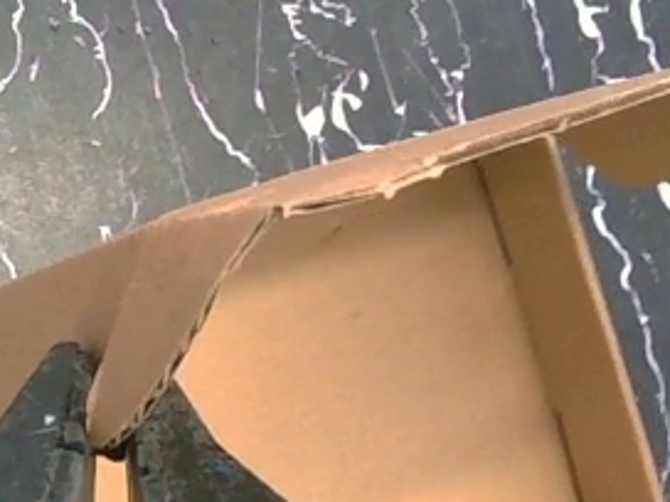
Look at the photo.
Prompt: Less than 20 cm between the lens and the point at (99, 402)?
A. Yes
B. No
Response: A

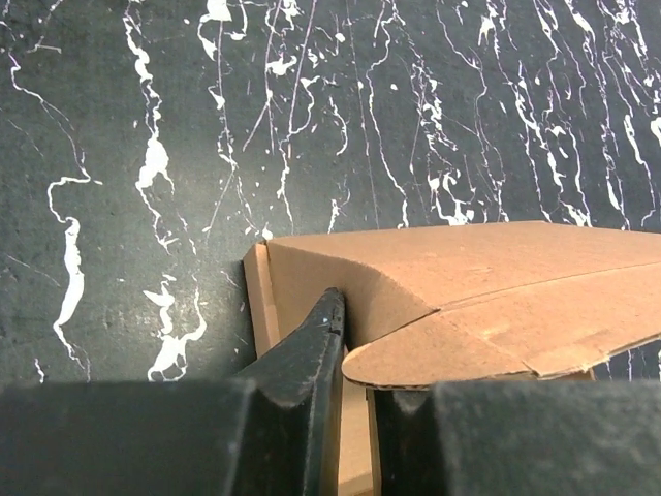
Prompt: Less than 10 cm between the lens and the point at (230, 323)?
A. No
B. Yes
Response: A

